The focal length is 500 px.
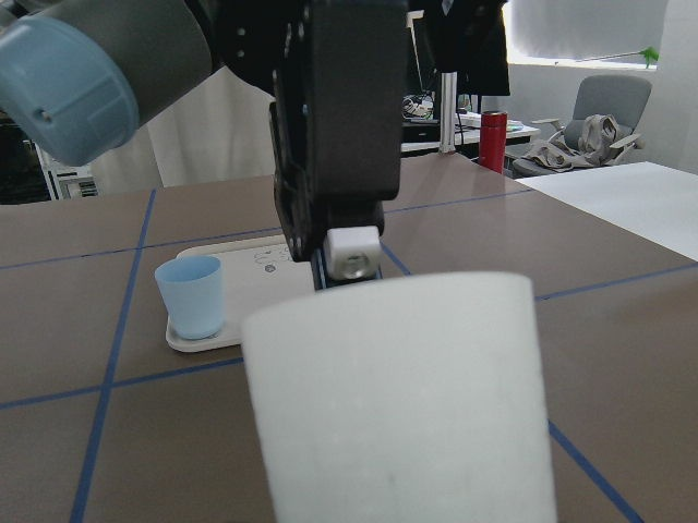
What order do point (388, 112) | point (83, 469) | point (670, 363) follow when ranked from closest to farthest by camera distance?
point (388, 112), point (83, 469), point (670, 363)

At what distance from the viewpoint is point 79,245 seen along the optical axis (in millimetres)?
920

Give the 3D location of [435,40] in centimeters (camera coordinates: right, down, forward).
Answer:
(4.2, -10.8, 24.9)

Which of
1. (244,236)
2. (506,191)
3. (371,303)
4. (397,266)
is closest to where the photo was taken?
(371,303)

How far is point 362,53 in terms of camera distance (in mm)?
168

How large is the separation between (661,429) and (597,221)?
0.53 m

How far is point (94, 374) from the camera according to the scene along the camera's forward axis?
56.0 cm

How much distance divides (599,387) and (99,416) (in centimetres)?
49.3

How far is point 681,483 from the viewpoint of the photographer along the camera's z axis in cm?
38.9

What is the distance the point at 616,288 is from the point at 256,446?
510mm

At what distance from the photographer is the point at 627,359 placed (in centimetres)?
53.4

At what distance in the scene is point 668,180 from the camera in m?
1.43

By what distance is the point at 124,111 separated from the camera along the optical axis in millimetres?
290

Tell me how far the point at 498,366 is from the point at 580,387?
417mm

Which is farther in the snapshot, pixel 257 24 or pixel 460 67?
pixel 460 67

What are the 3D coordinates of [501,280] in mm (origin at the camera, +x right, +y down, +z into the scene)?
(43, 6, 143)

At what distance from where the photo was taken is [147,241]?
921 mm

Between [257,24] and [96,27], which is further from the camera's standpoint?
[96,27]

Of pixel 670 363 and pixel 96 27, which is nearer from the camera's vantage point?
pixel 96 27

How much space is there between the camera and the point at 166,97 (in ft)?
1.01

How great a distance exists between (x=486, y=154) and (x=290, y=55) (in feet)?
3.89

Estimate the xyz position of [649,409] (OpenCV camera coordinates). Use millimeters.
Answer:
(276, 138, 465)

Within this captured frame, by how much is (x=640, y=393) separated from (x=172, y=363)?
0.49 m
